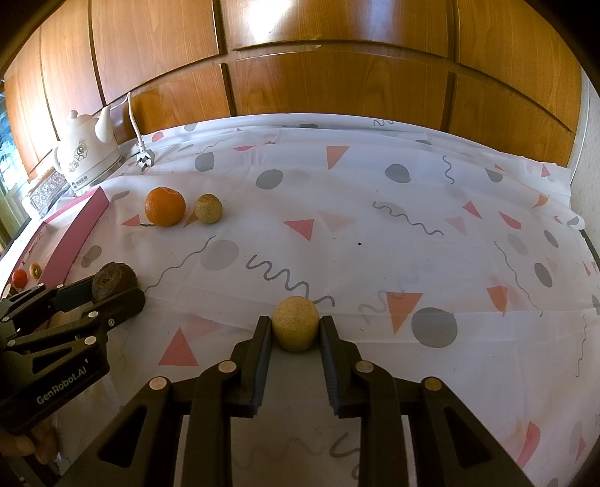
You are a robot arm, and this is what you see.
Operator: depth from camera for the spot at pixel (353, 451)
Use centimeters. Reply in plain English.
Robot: The z-distance from the camera to the spot at pixel (353, 451) is 7.6cm.
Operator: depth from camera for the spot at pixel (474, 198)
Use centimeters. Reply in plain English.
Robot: The z-distance from the camera to the spot at pixel (474, 198) is 19.3cm.
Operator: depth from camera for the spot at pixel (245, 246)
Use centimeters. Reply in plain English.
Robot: The z-distance from the camera to the spot at pixel (245, 246) is 17.0cm.
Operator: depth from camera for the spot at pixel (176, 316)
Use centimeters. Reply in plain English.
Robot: The z-distance from the camera to the spot at pixel (176, 316) is 13.0cm.
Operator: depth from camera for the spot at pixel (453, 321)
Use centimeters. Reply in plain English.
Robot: The z-distance from the camera to the spot at pixel (453, 321) is 11.4cm.
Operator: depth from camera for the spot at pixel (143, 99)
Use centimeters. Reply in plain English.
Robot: The z-distance from the camera to the spot at pixel (143, 99) is 32.9cm.
